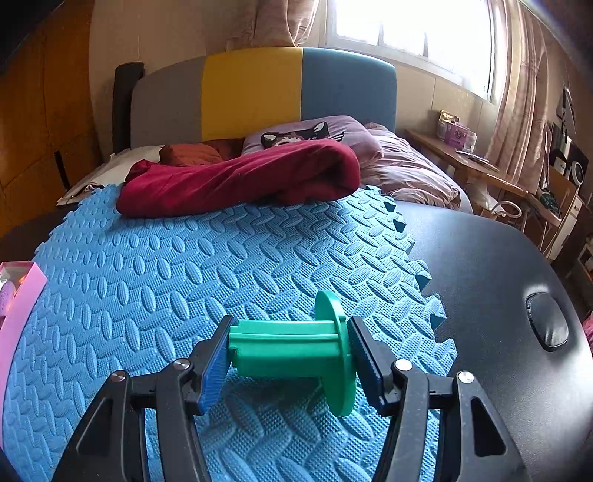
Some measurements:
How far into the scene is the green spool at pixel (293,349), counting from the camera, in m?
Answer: 0.102
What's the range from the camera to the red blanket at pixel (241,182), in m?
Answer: 0.233
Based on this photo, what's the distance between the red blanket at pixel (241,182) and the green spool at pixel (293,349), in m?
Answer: 0.190
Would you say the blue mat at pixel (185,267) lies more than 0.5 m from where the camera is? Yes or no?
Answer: No
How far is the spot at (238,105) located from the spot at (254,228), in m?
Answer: 0.705
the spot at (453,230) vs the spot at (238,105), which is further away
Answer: spot at (238,105)
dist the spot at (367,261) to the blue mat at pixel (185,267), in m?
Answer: 0.165
